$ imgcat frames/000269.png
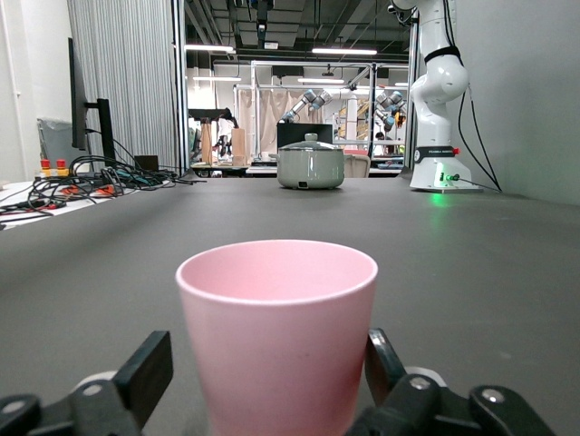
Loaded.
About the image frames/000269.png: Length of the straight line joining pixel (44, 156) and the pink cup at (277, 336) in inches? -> 110.2 in
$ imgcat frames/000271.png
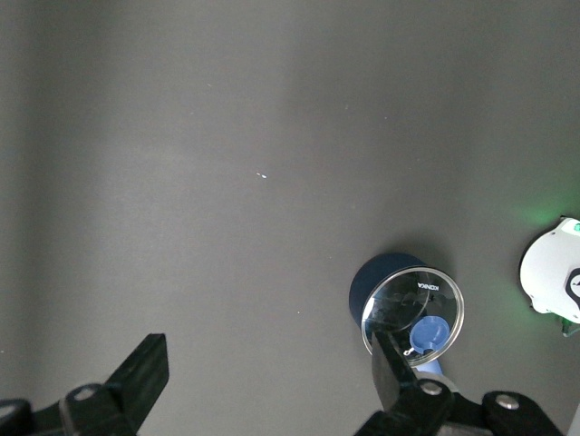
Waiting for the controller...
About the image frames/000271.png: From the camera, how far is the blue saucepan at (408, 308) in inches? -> 21.0 in
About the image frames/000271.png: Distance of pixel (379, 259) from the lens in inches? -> 23.1 in
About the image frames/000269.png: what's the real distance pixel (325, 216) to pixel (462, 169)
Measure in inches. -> 27.2 in
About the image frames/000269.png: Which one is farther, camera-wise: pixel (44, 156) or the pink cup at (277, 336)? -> Pixel (44, 156)
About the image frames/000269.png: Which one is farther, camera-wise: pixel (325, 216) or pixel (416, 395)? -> Pixel (325, 216)
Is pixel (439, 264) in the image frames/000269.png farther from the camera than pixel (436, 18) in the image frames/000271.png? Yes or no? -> No
